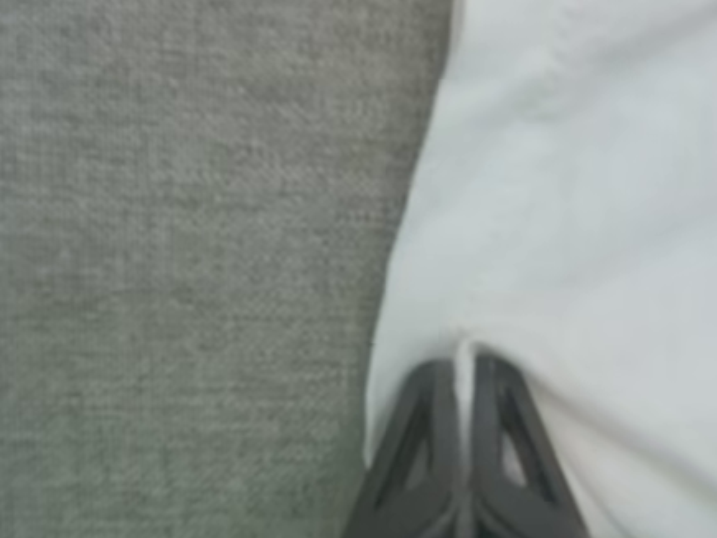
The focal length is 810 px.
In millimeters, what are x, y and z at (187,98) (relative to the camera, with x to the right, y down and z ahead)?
(-20, -20, 100)

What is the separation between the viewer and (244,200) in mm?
101

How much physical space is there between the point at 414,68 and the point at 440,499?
0.056m

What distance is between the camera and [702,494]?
0.105 meters

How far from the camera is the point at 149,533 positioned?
0.321 ft

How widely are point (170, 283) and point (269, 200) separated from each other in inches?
0.61

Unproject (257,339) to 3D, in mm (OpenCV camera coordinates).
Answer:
(-12, 9, 101)

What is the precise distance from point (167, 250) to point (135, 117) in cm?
1.6

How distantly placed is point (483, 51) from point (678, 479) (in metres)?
0.062

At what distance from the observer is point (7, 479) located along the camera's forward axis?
0.095 m

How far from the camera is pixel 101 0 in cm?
9.9

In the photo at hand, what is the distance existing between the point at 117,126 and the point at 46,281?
20mm

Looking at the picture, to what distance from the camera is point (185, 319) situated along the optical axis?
99mm

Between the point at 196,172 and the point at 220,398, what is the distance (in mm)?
28

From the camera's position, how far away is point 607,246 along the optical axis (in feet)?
0.347

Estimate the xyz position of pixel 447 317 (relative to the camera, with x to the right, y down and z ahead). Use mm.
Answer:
(11, 6, 102)

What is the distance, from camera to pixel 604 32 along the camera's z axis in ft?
0.326

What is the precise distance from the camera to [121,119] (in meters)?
0.099
